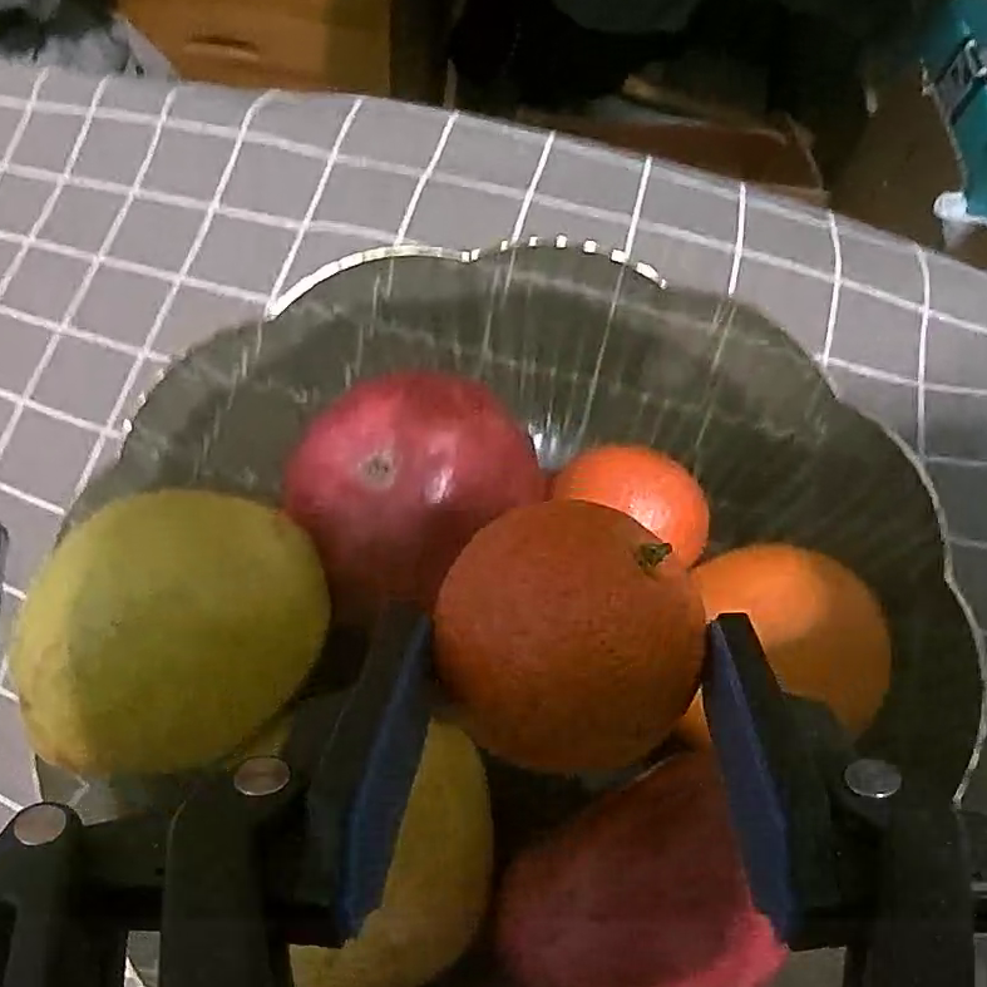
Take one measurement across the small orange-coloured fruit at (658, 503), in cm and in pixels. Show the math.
Physical span ≈ 4.1 cm
Opposite edges: (576, 457), (707, 530)
Apparent span = √((707 - 576)² + (530 - 457)²) = 150 px
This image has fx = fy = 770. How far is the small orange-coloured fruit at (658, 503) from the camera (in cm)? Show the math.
Depth = focal length × physical span / apparent span = 770 × 4.1 / 150 = 21.0 cm
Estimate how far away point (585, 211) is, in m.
0.281
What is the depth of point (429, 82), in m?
0.739
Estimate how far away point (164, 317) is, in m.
0.254
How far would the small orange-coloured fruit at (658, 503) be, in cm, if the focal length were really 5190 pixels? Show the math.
Depth = focal length × physical span / apparent span = 5190 × 4.1 / 150 = 141.9 cm
